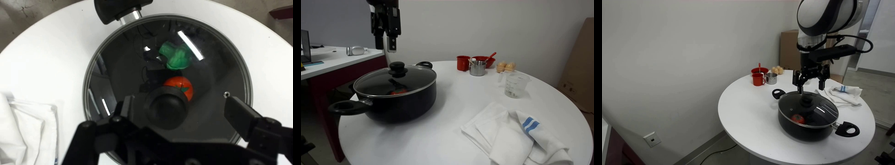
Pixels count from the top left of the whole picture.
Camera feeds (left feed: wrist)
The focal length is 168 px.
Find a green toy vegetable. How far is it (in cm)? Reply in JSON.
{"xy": [177, 56], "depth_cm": 31.9}
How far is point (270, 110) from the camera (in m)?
0.350
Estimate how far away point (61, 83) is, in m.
0.368
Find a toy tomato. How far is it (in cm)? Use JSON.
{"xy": [183, 85], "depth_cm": 33.2}
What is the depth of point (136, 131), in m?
0.097
